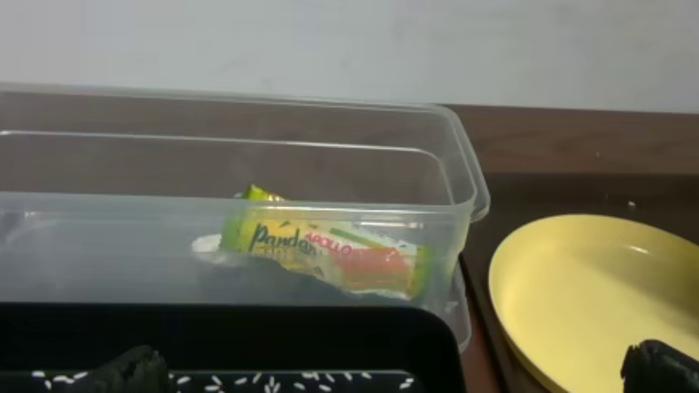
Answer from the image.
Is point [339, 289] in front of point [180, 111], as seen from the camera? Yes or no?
yes
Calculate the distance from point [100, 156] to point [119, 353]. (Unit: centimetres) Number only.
15.2
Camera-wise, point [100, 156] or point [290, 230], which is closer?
point [290, 230]
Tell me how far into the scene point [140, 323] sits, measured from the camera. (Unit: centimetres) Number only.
27.4
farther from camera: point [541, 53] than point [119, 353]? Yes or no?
yes
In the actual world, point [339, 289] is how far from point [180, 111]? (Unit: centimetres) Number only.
16.6
